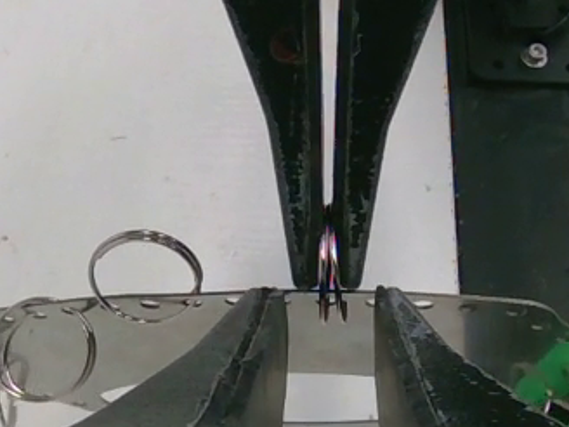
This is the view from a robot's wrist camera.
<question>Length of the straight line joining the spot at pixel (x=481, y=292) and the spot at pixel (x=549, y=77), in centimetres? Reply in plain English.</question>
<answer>Close to 13 centimetres.</answer>
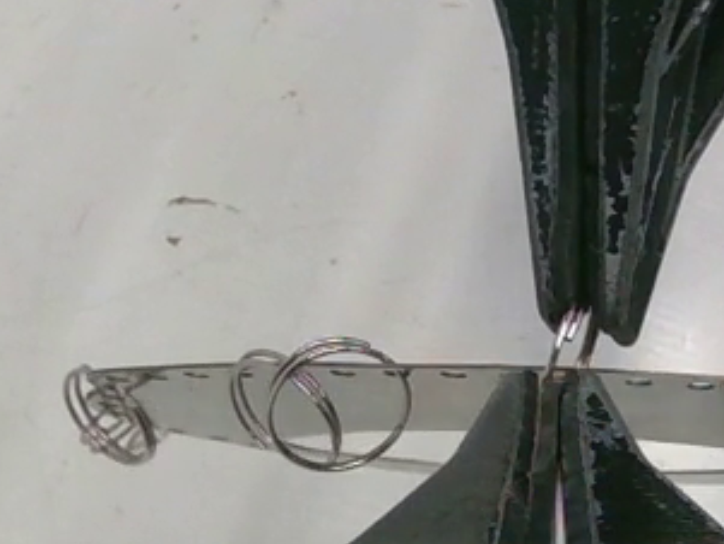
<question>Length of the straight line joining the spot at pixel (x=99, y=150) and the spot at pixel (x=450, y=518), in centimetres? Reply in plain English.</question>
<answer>Close to 36 centimetres.</answer>
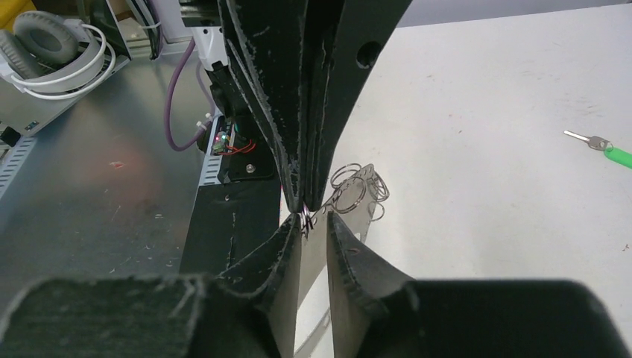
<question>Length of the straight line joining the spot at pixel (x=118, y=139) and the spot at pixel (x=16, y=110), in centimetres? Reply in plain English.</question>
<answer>Close to 24 centimetres.</answer>
